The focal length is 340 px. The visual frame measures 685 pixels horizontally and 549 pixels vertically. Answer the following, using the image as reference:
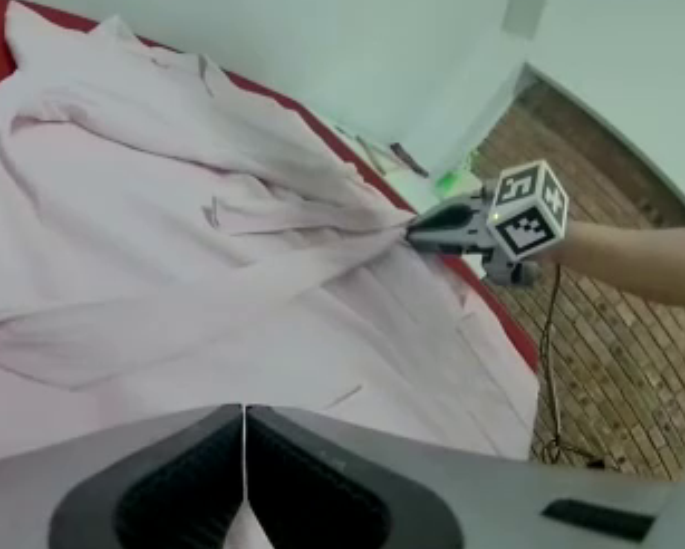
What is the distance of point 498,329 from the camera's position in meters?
0.460

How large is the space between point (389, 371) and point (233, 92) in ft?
1.524

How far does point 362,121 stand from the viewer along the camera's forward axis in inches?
44.80

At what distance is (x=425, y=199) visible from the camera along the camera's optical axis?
3.032 ft

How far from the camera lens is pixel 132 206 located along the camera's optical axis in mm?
157

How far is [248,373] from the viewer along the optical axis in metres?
0.148

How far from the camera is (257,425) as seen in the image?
3.82 inches

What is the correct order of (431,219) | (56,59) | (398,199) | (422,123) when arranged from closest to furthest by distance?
(56,59), (431,219), (398,199), (422,123)

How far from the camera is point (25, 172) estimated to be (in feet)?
0.339

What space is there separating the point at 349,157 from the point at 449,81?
94.9cm

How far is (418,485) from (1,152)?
0.198m

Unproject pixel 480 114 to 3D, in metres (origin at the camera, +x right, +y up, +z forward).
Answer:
(0.613, 0.651, 1.377)

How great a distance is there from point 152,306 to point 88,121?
0.510 feet

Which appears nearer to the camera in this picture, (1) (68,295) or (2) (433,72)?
(1) (68,295)

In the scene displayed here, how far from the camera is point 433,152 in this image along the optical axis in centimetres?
145.2

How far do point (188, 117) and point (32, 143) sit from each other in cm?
17.2

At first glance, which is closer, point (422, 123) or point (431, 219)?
point (431, 219)

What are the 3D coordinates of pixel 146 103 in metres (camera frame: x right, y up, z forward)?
(-0.158, 0.146, 0.230)

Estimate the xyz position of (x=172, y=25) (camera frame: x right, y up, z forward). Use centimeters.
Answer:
(-28.8, 46.9, 47.8)

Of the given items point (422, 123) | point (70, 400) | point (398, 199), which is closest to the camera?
point (70, 400)

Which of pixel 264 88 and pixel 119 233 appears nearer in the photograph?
pixel 119 233

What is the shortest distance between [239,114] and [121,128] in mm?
234

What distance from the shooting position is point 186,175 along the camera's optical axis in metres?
0.222
